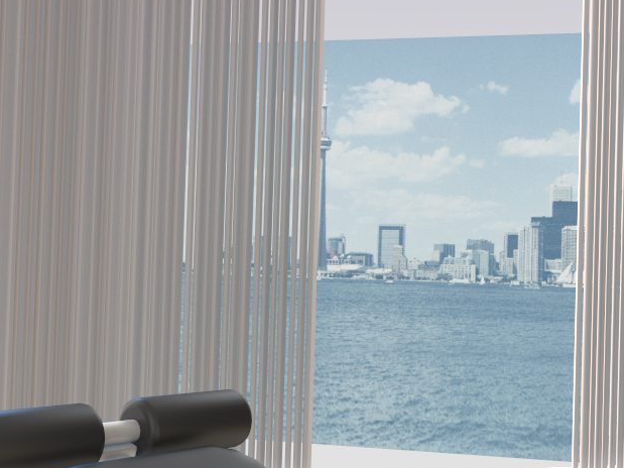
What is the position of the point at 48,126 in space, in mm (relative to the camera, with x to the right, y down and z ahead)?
(-732, -298, 2490)

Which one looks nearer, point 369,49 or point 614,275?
point 614,275

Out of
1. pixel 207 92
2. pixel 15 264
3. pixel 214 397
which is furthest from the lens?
pixel 207 92

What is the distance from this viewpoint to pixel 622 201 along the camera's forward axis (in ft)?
10.2

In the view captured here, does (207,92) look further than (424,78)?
No

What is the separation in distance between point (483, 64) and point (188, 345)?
1201 inches

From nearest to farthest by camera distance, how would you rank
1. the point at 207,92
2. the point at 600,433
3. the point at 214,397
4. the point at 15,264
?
the point at 214,397
the point at 15,264
the point at 207,92
the point at 600,433

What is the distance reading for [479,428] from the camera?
31020 millimetres

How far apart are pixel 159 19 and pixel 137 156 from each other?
419 millimetres

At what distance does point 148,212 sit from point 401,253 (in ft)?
97.1

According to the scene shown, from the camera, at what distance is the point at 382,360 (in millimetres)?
31832

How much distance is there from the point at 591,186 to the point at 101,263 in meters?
1.64

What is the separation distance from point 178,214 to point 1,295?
54cm

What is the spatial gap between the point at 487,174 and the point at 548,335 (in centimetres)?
595

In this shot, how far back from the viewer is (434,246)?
31.7m

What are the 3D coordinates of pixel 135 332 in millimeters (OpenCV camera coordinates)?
(-504, 281, 2542)

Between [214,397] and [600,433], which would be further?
[600,433]

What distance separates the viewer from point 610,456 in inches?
120

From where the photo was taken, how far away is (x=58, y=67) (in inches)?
98.3

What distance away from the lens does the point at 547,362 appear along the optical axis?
30.7 meters

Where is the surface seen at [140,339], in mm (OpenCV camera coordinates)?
(-497, 306, 2580)

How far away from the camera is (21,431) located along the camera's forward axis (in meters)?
0.99

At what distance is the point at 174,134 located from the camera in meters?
2.60
